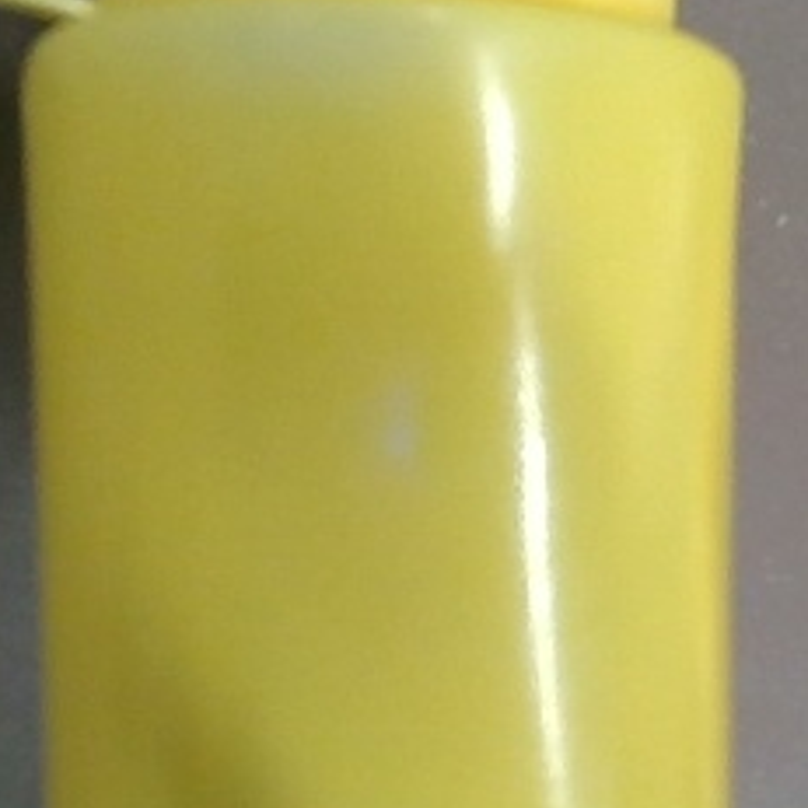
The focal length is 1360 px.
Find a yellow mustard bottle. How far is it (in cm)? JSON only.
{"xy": [383, 141], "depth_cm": 7.8}
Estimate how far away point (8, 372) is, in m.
0.160
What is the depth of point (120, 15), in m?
0.082
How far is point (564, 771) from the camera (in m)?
0.085
